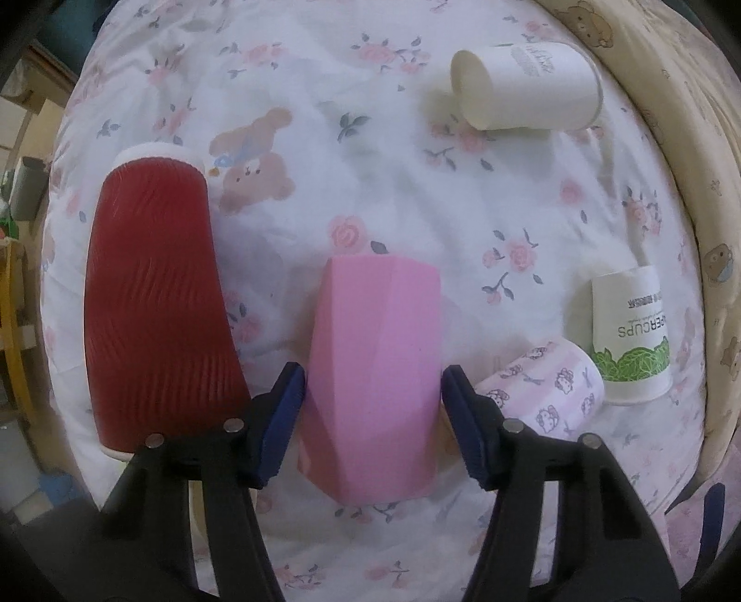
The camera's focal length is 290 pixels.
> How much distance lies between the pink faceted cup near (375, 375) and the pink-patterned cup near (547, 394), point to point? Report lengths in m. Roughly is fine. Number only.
0.07
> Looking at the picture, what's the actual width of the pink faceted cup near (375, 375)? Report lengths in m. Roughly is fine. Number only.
0.05
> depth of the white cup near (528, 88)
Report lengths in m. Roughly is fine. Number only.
0.10
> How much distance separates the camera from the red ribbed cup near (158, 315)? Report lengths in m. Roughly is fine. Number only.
0.08
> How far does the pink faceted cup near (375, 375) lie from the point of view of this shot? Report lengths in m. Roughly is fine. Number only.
0.10
